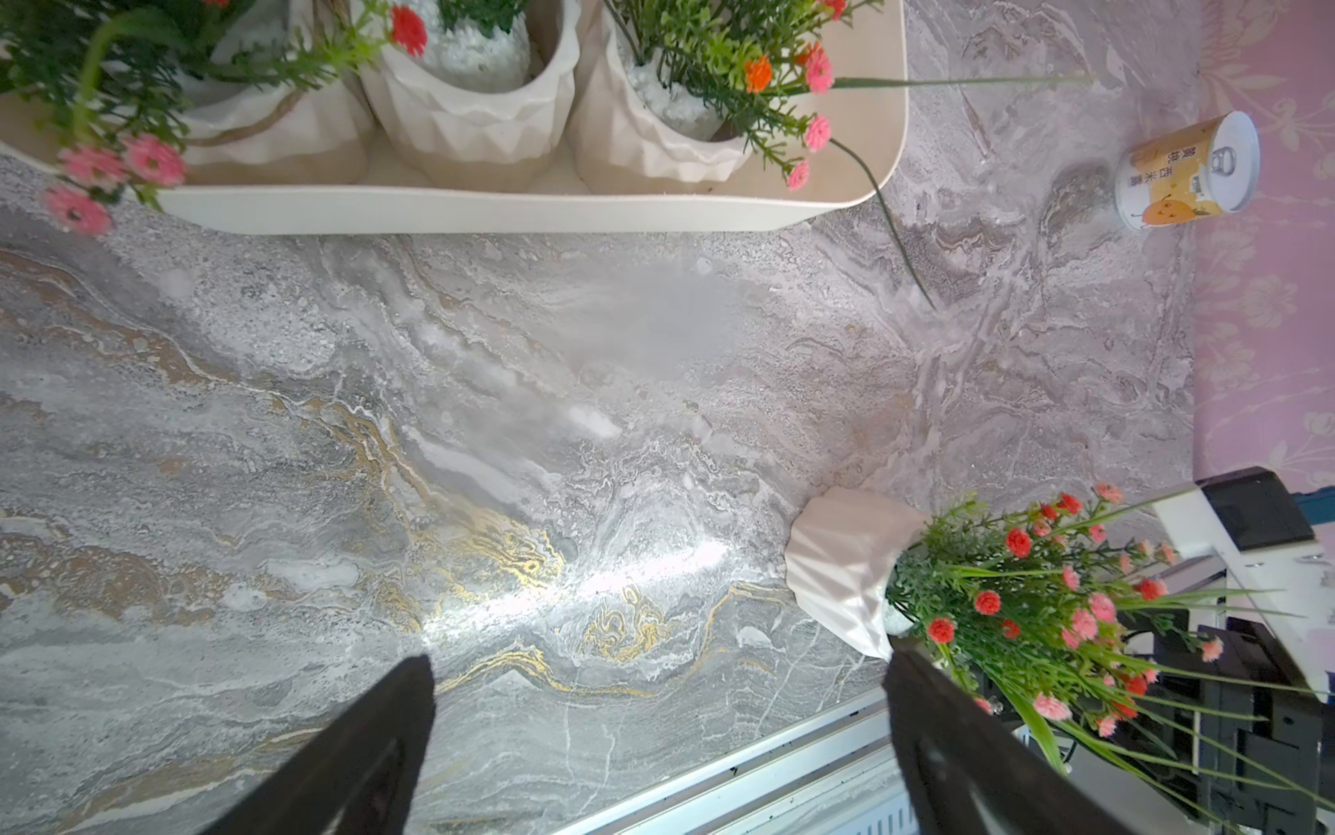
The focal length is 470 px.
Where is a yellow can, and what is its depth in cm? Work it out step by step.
Location: (1189, 175)
Endpoints: (1174, 132), (1202, 216)
Size in pixels = sqrt((1202 - 1174)^2 + (216 - 132)^2) = 89 px
Physical size ≈ 7.1 cm
Depth = focal length * physical size / size in pixels = 470 * 7.1 / 89 = 37.5 cm
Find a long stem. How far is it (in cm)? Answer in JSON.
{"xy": [925, 297], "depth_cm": 36.0}
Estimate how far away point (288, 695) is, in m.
0.231
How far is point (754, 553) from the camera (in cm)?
32.1
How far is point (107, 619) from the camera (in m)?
0.205
